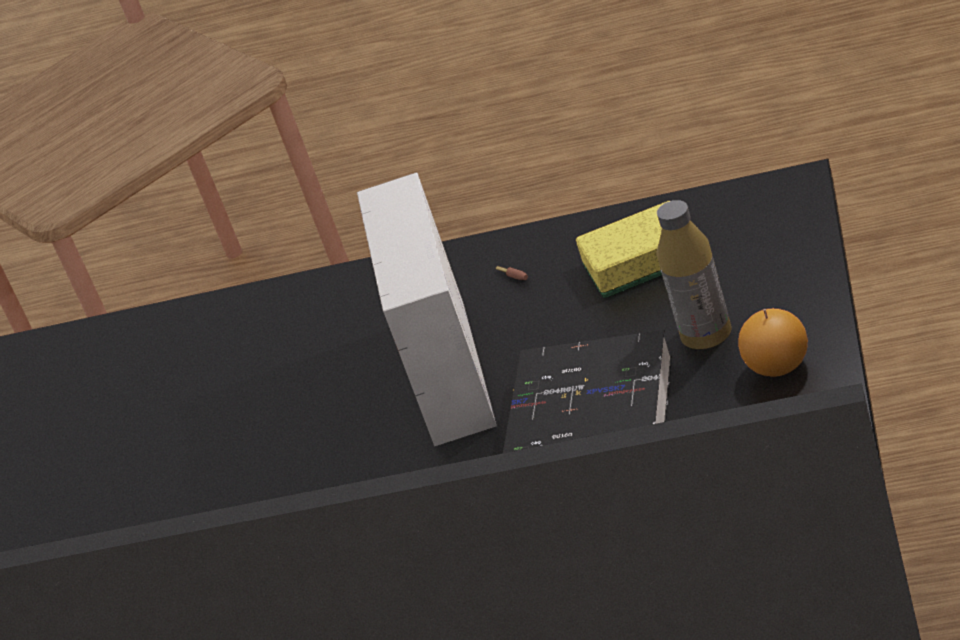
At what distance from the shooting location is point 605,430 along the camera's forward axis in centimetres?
212.9

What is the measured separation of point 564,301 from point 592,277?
1.52 inches

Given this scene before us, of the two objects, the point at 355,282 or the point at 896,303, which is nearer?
the point at 355,282

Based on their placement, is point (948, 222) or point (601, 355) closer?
point (601, 355)

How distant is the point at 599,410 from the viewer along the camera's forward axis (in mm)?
2155

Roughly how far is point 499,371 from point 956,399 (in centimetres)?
96.4

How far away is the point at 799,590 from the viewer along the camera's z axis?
173.9 centimetres

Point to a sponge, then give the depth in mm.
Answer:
(622,252), 2342 mm

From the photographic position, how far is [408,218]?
2.25 metres

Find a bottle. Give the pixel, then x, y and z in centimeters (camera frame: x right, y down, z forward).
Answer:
[691, 279], at (20.2, -3.9, 219.1)

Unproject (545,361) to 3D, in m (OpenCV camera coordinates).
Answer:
(0.064, 0.040, 2.238)

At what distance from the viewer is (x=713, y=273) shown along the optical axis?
2.20 m

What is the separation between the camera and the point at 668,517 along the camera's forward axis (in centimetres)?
169.8

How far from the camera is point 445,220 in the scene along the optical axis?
373.1cm

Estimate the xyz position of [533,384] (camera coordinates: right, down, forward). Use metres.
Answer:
(0.052, 0.062, 2.214)

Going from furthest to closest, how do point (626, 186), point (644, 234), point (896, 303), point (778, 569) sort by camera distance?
point (626, 186) → point (896, 303) → point (644, 234) → point (778, 569)

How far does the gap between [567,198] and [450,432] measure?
4.907 ft

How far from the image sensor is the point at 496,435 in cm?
222.3

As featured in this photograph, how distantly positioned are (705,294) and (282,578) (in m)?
0.63
